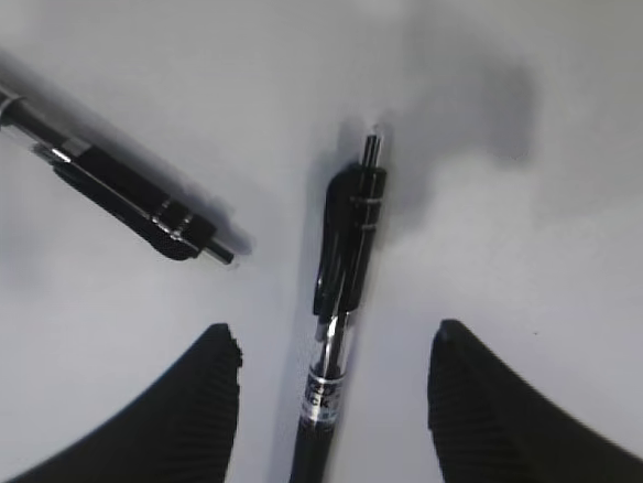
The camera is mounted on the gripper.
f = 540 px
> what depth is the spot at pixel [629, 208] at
15.2 centimetres
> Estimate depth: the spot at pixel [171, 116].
15.7 centimetres
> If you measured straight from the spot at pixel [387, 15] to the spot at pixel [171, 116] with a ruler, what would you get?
6.7 centimetres
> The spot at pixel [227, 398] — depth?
10.7 centimetres
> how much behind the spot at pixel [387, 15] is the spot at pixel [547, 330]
2.4 centimetres
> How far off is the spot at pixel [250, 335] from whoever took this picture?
17.7 centimetres
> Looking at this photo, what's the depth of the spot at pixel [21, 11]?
15.2 centimetres
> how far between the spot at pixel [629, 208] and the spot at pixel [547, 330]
4.3 centimetres
